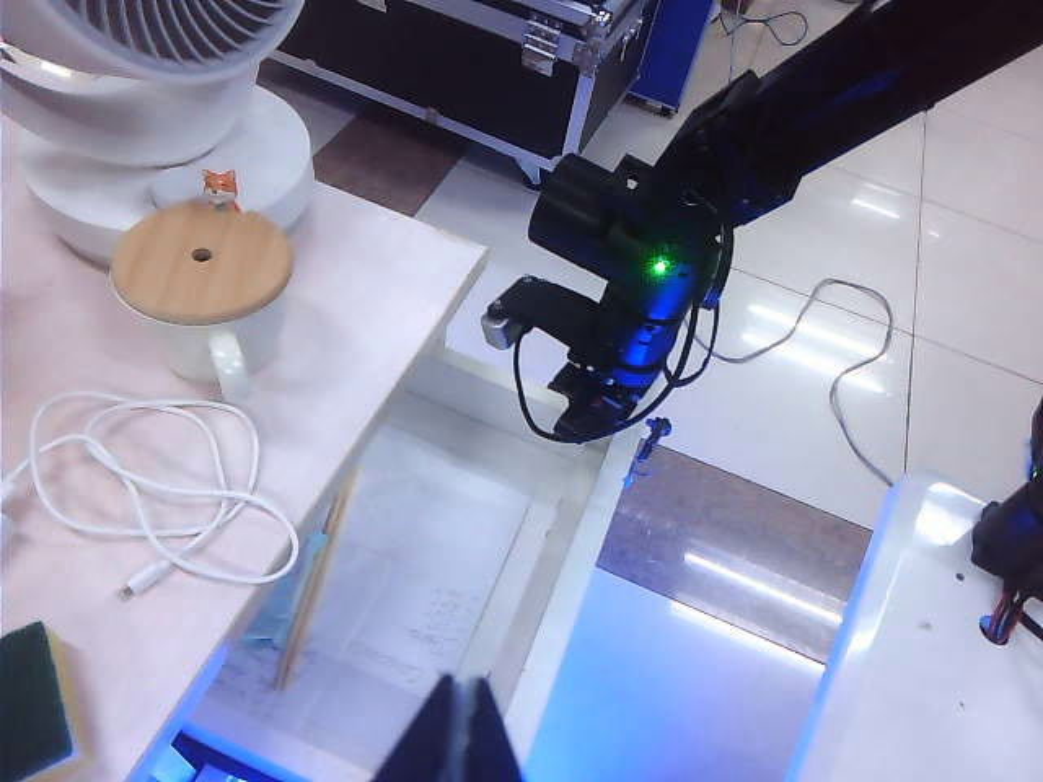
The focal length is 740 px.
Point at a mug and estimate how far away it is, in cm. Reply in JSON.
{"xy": [206, 287], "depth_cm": 44.9}
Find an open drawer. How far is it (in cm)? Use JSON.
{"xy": [439, 569], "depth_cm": 62.6}
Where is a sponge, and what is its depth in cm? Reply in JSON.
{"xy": [28, 701], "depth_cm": 34.4}
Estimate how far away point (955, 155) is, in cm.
235.8
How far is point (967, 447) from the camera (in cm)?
159.9
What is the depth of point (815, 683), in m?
1.223
